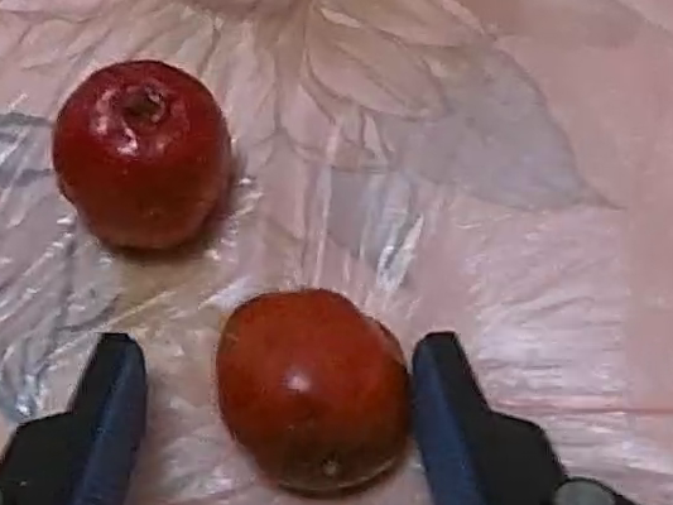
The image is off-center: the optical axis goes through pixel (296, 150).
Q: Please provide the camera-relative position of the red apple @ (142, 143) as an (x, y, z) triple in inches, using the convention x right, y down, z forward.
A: -0.9, -0.1, 5.2
